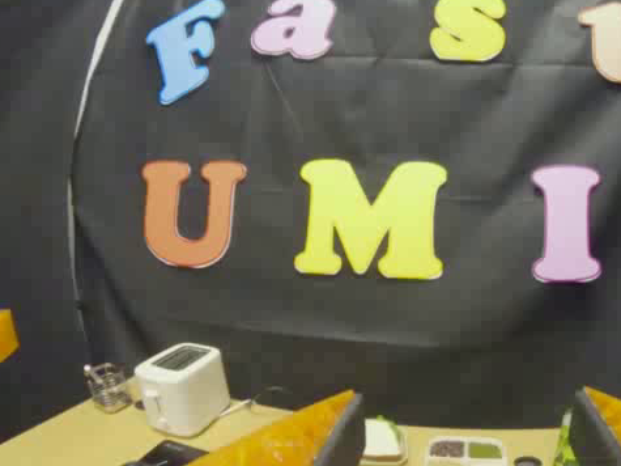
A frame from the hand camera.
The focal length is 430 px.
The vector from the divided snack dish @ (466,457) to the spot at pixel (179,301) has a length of 79.0 centimeters.
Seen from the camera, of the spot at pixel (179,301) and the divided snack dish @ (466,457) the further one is the spot at pixel (179,301).
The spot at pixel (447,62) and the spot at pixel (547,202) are 48.4 centimeters apart.
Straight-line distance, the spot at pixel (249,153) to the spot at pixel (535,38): 82.0 centimeters.
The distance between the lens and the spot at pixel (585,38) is 81.1 centimeters.
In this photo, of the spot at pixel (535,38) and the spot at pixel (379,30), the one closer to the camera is the spot at pixel (535,38).
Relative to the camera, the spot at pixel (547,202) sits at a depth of 84.7 centimeters.
